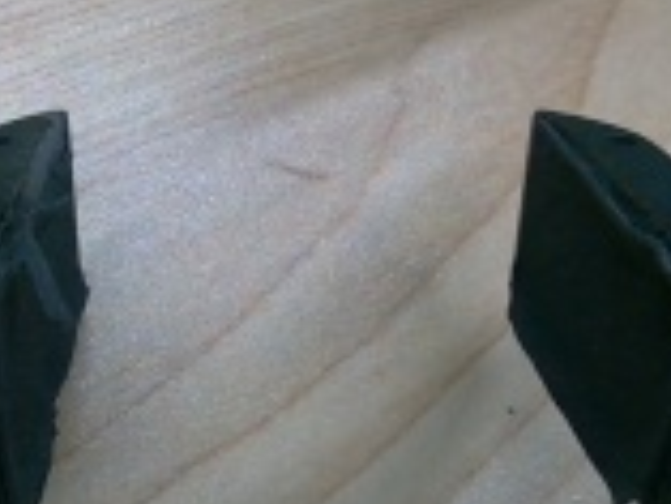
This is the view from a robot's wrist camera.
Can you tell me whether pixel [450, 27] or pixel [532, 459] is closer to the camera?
pixel [532, 459]

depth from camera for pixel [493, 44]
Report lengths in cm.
14.3

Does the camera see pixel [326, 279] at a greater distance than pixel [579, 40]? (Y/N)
N.

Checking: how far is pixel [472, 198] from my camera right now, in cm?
13.0

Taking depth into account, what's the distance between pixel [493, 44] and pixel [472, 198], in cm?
2.8

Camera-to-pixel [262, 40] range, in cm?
13.3

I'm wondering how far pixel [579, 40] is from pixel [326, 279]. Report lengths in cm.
6.1

